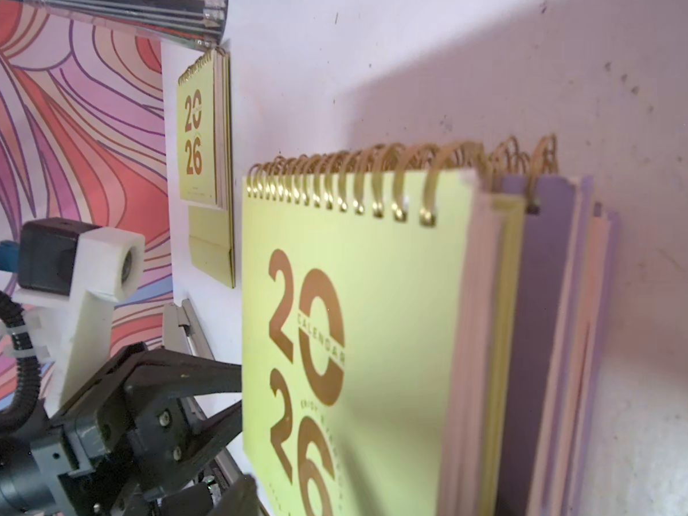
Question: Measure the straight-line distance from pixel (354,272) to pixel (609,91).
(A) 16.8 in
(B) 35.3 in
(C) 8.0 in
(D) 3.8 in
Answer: (D)

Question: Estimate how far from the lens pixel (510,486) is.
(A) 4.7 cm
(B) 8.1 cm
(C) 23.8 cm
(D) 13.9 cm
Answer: (B)

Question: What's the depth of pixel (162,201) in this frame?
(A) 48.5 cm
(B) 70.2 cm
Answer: (B)

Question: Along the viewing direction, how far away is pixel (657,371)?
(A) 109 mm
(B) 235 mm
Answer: (A)

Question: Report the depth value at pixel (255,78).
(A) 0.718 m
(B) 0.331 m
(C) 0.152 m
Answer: (B)

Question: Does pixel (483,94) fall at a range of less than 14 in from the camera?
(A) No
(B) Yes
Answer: (B)

